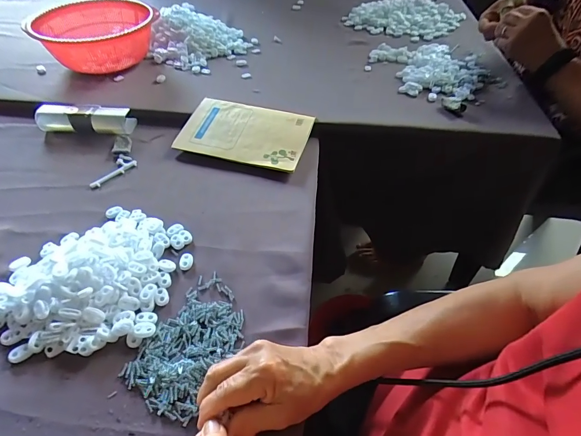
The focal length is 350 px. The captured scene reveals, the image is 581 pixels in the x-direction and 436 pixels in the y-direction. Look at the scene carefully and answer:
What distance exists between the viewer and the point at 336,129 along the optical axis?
2.046ft

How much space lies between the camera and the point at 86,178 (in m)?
0.547

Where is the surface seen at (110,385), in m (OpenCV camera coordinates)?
(-0.173, 0.161, 0.340)

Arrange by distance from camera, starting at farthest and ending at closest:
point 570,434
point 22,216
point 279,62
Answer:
point 279,62, point 22,216, point 570,434

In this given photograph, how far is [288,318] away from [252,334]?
4.2 cm

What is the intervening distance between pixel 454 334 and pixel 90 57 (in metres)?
0.842

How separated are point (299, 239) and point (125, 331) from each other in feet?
0.737

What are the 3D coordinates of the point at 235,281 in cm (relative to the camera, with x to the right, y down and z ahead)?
(-6.5, 7.5, 41.8)

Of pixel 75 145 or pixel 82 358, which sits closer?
pixel 82 358

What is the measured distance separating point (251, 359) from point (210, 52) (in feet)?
2.419

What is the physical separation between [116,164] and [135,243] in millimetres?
201

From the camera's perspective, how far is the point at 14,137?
2.043ft

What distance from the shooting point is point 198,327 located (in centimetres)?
37.5

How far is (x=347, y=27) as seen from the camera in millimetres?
985

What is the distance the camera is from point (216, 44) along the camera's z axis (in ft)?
2.722

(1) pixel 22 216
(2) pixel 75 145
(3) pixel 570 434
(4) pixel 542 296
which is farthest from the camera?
(2) pixel 75 145

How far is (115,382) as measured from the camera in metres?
0.342

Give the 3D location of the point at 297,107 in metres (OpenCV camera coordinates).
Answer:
(0.014, -0.213, 0.683)

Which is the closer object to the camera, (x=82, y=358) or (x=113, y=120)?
(x=82, y=358)

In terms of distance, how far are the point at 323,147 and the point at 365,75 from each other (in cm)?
23.1

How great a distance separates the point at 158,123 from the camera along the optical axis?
647 millimetres

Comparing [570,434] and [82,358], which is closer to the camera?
[570,434]

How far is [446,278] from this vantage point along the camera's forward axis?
1043 millimetres
